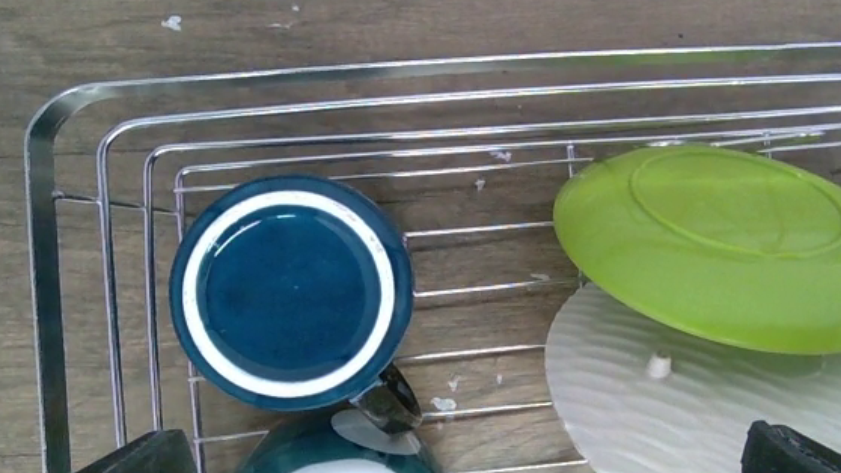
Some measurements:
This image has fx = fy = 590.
width of the dark blue mug at (293, 280)? In inches, please. Use a full sentence.
Answer:
For the dark blue mug at (293, 280), the width is 3.1 inches.
What's the depth to the plate at (731, 246)? In inches, please. Use a full sentence.
Answer:
Relative to the camera, the plate at (731, 246) sits at a depth of 9.0 inches.
distance from the dark blue mug at (293, 280) to the plate at (731, 246)? In inches, please. Use a full sentence.
Answer:
Measured point to point, the dark blue mug at (293, 280) and the plate at (731, 246) are 6.5 inches apart.
For this image, determine the depth of the dark blue mug at (293, 280). In inches, please. Use a full sentence.
Answer:
From the lens, the dark blue mug at (293, 280) is about 7.8 inches away.
